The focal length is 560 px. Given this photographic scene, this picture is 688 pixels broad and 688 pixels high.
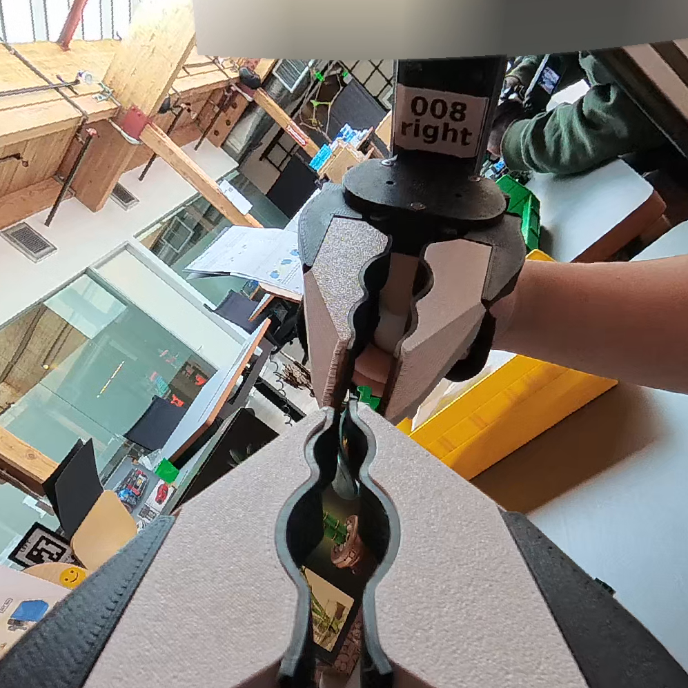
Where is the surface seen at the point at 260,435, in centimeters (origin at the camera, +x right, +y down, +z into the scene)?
(-9.5, 11.1, 62.6)

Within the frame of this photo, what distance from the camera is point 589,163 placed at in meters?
1.015

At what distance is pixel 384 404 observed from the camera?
172 mm

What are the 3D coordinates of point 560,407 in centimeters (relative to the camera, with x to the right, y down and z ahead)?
(23.2, 7.5, 59.1)

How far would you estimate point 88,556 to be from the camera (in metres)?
1.875

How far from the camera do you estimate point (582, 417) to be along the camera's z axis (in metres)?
0.582

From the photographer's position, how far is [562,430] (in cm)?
59.4

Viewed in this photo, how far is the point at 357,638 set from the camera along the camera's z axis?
57.3 centimetres

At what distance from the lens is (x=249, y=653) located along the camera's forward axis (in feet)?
0.213

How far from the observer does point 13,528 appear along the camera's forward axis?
3.995 m

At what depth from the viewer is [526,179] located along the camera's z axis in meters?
1.248

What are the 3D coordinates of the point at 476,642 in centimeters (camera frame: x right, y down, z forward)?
(1.7, 3.9, 6.6)
